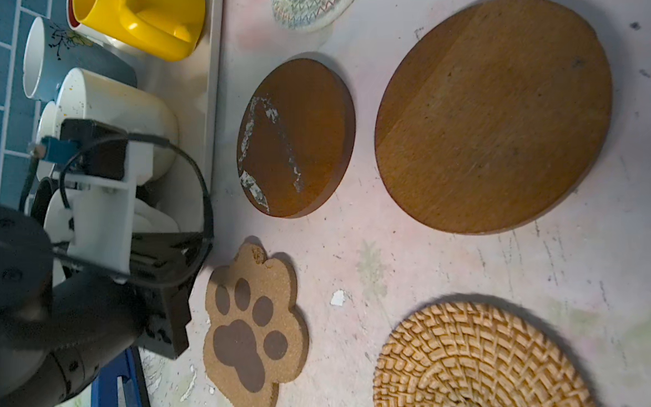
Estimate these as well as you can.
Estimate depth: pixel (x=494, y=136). 0.194 m
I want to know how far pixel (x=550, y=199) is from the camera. 0.174 m
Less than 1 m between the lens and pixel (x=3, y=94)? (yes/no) yes
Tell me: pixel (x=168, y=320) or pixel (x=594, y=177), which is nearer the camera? pixel (x=594, y=177)
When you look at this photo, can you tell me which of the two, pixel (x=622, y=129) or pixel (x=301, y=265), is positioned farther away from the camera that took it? pixel (x=301, y=265)
